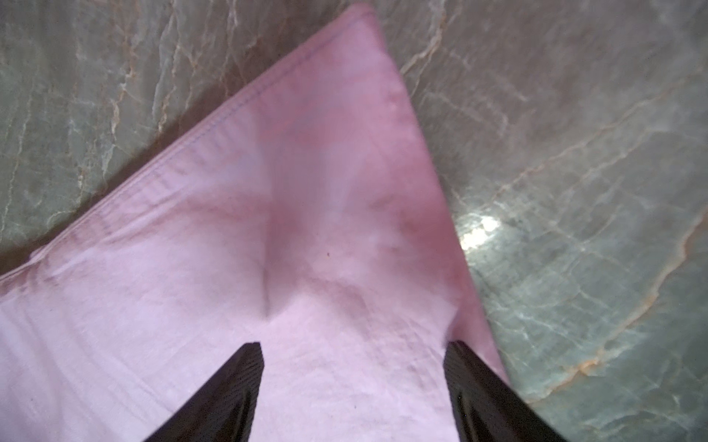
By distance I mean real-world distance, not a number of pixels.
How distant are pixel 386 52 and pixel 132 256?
14.9 cm

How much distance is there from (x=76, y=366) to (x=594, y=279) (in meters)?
0.277

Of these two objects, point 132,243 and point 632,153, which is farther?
point 132,243

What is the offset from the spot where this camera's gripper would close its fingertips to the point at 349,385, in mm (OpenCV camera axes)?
(-1, 27, 29)

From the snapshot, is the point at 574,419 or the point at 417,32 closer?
the point at 417,32

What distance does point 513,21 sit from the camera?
0.083 metres

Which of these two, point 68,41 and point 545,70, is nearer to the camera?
point 545,70

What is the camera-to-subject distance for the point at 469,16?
0.275 feet

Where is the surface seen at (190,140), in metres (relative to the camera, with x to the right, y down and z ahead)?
(-0.070, -0.032, 0.109)

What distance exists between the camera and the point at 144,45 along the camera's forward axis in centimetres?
10.1

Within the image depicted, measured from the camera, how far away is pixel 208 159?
0.110m

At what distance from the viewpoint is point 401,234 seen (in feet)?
0.350

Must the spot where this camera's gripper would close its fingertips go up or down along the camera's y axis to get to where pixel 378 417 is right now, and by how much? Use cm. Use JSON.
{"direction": "down", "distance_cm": 4.2}

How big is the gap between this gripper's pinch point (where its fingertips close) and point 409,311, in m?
0.034

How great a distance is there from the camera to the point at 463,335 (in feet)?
0.373

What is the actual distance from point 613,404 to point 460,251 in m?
0.102

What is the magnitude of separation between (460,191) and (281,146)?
0.075m

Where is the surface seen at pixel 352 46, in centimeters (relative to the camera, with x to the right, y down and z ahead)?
(0.1, -5.9, 9.1)

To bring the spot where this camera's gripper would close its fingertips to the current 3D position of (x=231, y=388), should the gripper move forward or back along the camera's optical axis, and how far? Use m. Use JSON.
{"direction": "back", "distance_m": 0.021}

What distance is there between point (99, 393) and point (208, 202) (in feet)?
0.481

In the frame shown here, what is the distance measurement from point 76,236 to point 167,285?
0.057m

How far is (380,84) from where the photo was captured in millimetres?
93

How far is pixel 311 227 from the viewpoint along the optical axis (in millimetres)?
111

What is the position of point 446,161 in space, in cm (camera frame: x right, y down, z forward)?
(3.8, -2.1, 9.8)

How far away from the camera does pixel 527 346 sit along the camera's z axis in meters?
0.114
